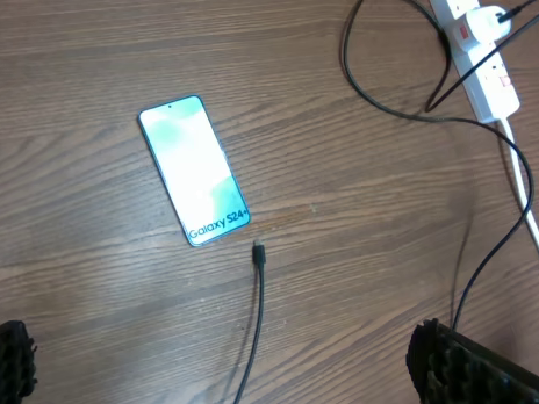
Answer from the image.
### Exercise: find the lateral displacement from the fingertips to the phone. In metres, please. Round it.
0.01 to the left

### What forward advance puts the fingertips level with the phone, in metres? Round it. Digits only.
0.31

